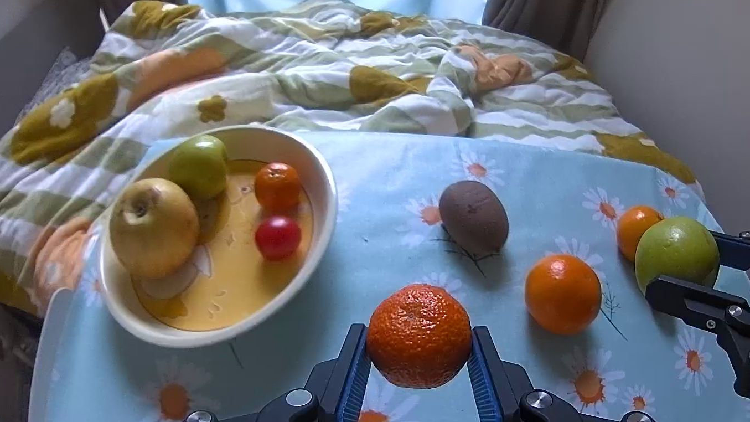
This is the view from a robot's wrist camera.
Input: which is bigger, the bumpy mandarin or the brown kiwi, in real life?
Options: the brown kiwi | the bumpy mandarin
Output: the brown kiwi
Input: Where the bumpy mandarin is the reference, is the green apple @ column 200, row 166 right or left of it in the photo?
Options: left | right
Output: left
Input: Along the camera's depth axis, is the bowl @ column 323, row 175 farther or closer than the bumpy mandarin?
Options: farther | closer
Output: farther
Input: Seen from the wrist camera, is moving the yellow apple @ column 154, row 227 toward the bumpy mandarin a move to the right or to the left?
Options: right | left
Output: right
